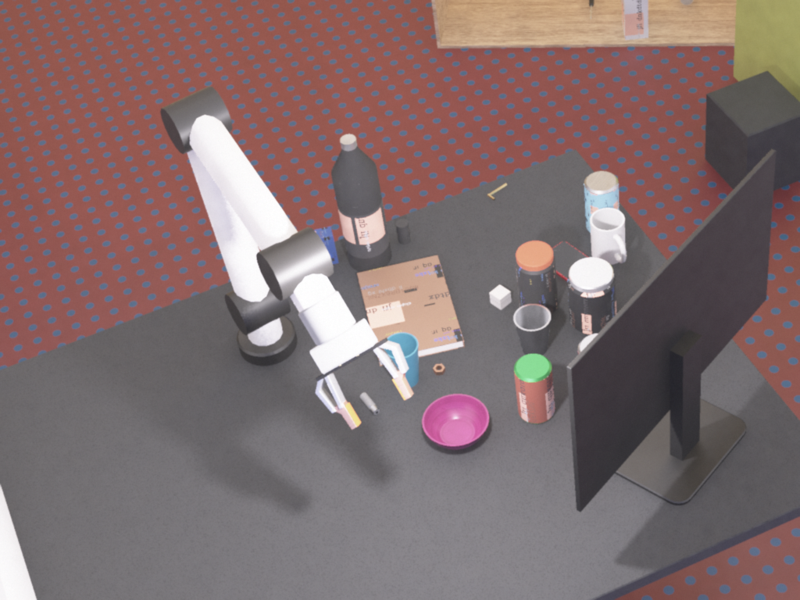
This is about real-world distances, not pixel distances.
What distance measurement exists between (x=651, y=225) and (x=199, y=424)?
5.341ft

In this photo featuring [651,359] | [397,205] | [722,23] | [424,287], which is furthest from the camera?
[722,23]

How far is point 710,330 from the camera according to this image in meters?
2.659

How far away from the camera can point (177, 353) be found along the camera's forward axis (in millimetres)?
3069

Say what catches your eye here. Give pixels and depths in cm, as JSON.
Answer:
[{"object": "monitor", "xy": [673, 357], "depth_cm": 255.9}, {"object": "jar", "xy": [537, 275], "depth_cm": 292.8}]

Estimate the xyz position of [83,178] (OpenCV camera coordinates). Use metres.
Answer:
(-0.905, -0.348, 4.538)

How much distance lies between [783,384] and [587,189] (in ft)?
3.027

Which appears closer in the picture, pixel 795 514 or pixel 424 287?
pixel 795 514

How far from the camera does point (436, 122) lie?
4522 millimetres

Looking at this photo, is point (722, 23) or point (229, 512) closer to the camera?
point (229, 512)

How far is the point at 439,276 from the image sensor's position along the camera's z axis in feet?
10.174

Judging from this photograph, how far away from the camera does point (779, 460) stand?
8.925 feet

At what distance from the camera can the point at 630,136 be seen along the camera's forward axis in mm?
4379

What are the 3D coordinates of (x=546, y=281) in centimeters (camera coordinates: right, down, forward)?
(27.2, -3.4, 294.6)

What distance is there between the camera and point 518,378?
2.767m

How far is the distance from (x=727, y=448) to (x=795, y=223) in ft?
4.830

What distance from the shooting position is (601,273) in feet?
9.531

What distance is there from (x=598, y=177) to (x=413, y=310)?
0.447 m
